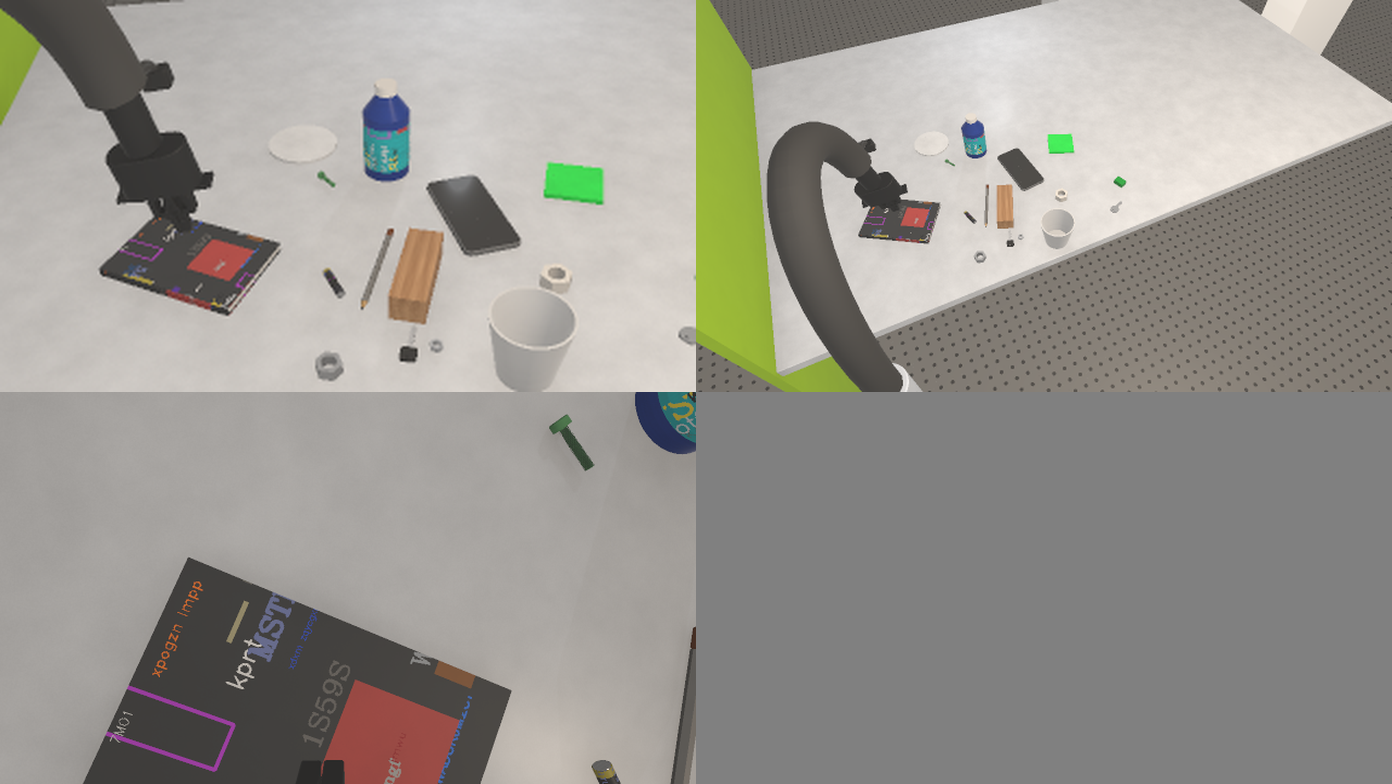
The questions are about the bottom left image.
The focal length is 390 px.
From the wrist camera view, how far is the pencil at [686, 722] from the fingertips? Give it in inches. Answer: 9.1 inches from the fingertips.
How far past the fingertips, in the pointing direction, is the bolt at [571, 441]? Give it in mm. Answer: About 88 millimetres.
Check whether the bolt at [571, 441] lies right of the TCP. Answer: yes
